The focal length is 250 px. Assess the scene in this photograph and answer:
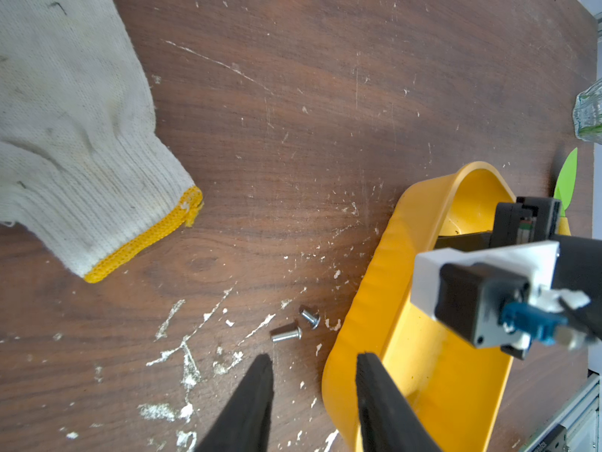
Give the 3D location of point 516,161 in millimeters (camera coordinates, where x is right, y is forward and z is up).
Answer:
(311, 350, 87)

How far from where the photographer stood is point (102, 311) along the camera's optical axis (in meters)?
0.15

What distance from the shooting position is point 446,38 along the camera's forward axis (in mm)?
272

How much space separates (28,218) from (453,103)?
1.195 ft

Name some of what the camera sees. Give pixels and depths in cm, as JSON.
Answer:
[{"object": "blue plug", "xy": [535, 321], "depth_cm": 8.6}, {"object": "white holder", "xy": [467, 258], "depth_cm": 11.6}]

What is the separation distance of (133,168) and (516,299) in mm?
192

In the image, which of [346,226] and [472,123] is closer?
[346,226]

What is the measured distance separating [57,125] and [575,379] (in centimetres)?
83.9

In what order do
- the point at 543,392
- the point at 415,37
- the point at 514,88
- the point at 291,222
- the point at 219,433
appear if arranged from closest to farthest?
the point at 219,433 < the point at 291,222 < the point at 415,37 < the point at 514,88 < the point at 543,392

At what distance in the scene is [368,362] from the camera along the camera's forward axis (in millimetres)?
86

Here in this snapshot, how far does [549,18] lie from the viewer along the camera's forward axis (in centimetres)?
38.4

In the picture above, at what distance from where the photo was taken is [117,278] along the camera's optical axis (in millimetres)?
150

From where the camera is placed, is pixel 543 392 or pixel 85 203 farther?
pixel 543 392

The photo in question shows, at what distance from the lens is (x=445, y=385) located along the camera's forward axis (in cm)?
25.5

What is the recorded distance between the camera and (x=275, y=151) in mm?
189

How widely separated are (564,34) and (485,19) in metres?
0.25

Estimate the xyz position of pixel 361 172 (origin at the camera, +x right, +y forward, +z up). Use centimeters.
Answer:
(5.5, 22.6, 4.5)

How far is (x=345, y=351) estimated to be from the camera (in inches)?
7.65
